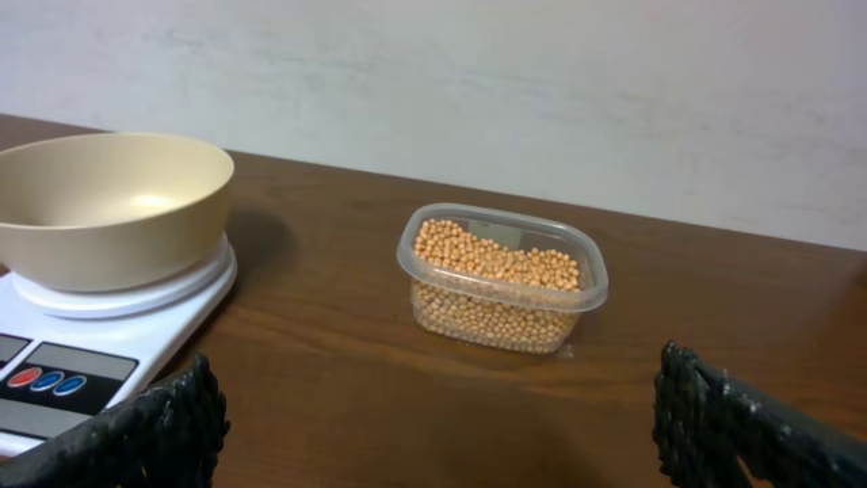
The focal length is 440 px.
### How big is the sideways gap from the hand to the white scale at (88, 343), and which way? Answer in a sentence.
Lining my fingers up with the white scale at (88, 343) takes a sideways move of 0.219 m left.

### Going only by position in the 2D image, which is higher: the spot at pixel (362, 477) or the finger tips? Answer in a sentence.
The finger tips are higher in the 2D image.

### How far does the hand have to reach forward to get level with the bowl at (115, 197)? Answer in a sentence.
Looking down the gripper's axis, the fingertips are behind the bowl at (115, 197) by 0.280 m.

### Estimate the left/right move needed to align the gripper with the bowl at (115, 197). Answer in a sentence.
The lateral move that lines the hand up with the bowl at (115, 197) is 0.269 m left.

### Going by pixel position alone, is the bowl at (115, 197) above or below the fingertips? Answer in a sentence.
In the image, the bowl at (115, 197) is above the fingertips.

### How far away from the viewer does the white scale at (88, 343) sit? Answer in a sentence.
In camera coordinates, the white scale at (88, 343) has a depth of 0.278 m.

